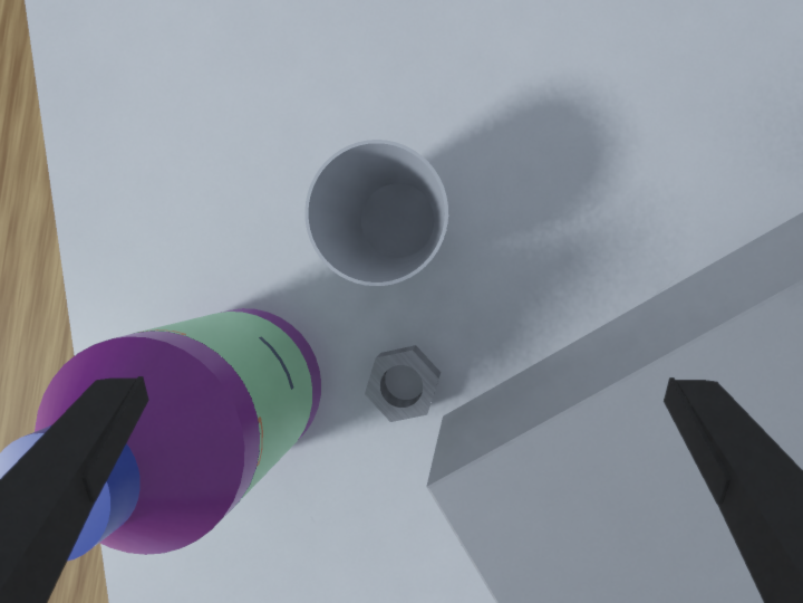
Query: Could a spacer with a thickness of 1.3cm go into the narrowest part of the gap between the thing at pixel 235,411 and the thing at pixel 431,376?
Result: yes
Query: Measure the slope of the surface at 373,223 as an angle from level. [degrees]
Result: 0
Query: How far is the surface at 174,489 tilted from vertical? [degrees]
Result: 36
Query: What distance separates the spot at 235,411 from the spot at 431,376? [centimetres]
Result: 9.0
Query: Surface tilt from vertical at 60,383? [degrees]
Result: 36
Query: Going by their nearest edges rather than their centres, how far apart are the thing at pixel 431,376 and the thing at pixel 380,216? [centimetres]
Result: 3.2
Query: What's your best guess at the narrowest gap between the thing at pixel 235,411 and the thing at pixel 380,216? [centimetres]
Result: 3.8
